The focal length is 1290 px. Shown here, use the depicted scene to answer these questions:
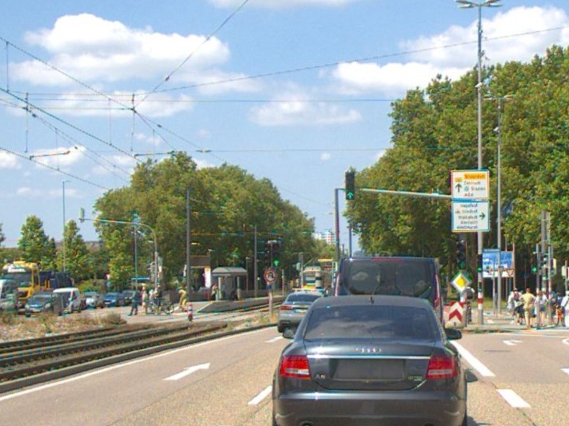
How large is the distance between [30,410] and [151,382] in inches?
200

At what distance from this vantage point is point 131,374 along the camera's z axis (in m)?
23.3

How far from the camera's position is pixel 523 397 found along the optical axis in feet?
59.3

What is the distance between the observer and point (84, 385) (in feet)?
67.9

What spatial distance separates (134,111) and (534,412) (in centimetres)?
2527

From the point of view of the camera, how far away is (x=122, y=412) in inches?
635

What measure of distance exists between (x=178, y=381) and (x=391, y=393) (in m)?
10.5

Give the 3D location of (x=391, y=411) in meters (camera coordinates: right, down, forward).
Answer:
(0.94, 1.66, 11.23)

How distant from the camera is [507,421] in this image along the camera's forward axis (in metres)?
14.8

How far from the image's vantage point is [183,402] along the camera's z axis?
17447mm

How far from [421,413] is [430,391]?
0.21 metres

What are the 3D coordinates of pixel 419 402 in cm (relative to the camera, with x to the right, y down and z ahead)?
(118, 159, 1126)

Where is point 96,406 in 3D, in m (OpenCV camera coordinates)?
(-2.43, 2.40, 17.01)

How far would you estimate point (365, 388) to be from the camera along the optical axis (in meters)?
11.4

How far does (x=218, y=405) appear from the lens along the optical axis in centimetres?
1679

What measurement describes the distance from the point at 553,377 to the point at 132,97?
20.7 metres

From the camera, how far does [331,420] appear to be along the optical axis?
11341 millimetres

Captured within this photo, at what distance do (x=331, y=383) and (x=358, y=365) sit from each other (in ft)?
0.98
